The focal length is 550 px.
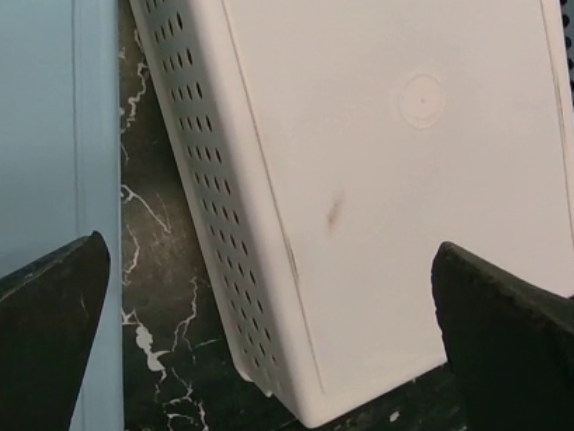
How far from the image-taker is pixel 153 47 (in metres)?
0.276

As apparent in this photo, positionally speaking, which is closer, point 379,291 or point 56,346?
point 56,346

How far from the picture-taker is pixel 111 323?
0.701 feet

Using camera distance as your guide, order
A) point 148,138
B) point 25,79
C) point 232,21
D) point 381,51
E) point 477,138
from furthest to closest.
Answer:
1. point 148,138
2. point 477,138
3. point 381,51
4. point 232,21
5. point 25,79

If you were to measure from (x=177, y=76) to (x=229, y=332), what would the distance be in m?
0.149

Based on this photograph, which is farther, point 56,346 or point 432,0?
point 432,0

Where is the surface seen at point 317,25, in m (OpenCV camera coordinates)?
(0.013, -0.079, 0.226)

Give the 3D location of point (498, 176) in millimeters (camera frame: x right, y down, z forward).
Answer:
(106, -20, 277)

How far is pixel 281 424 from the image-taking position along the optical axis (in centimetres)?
34.9

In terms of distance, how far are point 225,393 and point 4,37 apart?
0.231 meters

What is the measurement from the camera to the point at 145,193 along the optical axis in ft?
0.958

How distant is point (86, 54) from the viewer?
192 millimetres

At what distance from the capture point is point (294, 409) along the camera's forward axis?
0.264 meters

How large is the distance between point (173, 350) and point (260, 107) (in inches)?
6.29

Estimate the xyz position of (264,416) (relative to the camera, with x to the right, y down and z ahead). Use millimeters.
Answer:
(-14, 123, 343)

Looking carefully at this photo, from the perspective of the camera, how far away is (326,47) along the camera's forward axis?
22.9 cm

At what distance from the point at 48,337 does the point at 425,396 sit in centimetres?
33.6

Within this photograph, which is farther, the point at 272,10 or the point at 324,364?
the point at 324,364

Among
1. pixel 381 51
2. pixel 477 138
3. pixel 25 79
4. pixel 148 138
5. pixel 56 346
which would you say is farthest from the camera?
pixel 148 138

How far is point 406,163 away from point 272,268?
0.257 ft

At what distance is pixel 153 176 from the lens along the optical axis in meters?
0.292

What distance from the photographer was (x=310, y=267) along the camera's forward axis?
0.242 meters

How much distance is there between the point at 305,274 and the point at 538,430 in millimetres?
152
